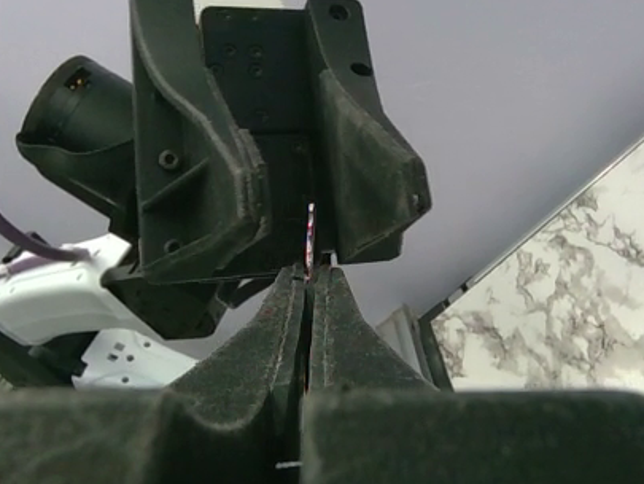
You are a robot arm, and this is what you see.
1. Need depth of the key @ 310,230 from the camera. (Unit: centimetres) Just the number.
21.4
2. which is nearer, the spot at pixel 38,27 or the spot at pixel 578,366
spot at pixel 578,366
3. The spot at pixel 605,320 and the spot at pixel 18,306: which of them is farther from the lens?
spot at pixel 605,320
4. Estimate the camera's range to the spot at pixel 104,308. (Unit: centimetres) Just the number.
41.8
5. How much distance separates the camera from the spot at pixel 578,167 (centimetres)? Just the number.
73.1
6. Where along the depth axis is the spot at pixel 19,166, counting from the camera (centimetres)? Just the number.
70.1
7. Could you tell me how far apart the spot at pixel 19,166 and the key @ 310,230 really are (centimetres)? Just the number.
59.6
